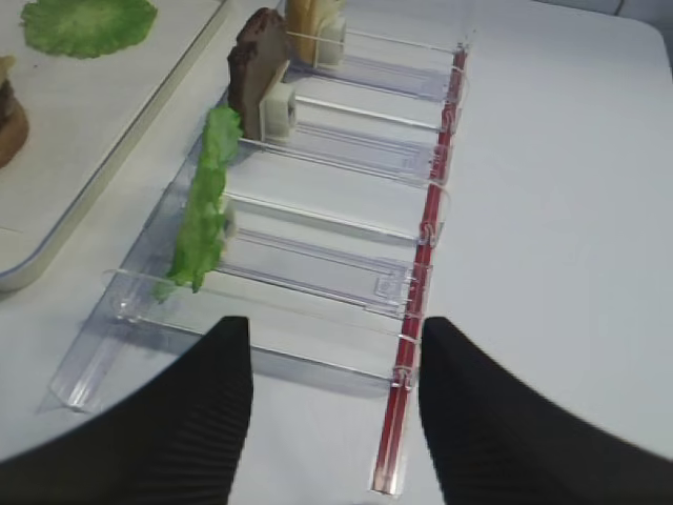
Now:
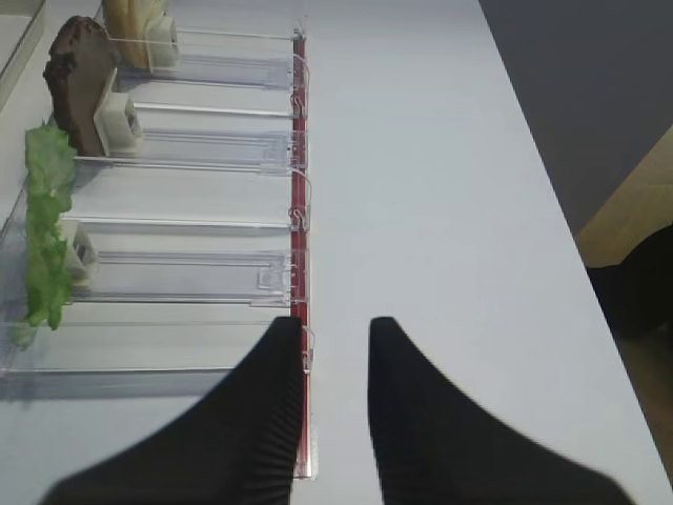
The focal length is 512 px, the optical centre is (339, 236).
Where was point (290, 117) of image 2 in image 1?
[437, 130]
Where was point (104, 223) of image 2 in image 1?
[248, 202]
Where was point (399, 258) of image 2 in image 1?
[525, 296]
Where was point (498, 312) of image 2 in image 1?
[628, 381]
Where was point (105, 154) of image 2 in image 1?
[261, 138]
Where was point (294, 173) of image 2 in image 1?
[432, 186]
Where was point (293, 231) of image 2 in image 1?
[420, 245]
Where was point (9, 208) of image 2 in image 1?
[173, 174]
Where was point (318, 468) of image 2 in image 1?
[403, 487]
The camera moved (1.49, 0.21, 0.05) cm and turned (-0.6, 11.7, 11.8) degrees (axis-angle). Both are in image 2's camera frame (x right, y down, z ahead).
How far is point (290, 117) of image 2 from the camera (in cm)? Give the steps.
Same point in image 1: (437, 130)
Lens distortion: small
With the camera's turn undone = (437, 130) rotated by (0.6, -11.7, -11.8) degrees = (308, 119)
Shift in x = 308 - 290 = 18 px
Pixels from centre = 308 - 339 = -31 px
Depth = (focal length * move right - pixels from centre * move ahead) / shift = (512 * 1.49 - (-31) * 0.05) / 18 = (762.88 - (-1.55)) / 18 = 764.43 / 18 = 42.5 cm
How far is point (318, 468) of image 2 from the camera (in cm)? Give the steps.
Same point in image 1: (403, 487)
Lens distortion: small
With the camera's turn undone = (403, 487) rotated by (0.6, -11.7, -11.8) degrees = (347, 469)
Shift in x = 347 - 318 = 29 px
Pixels from centre = 347 - 339 = 8 px
Depth = (focal length * move right - pixels from centre * move ahead) / shift = (512 * 1.49 - 8 * 0.05) / 29 = (762.88 - 0.4) / 29 = 762.48 / 29 = 26.3 cm
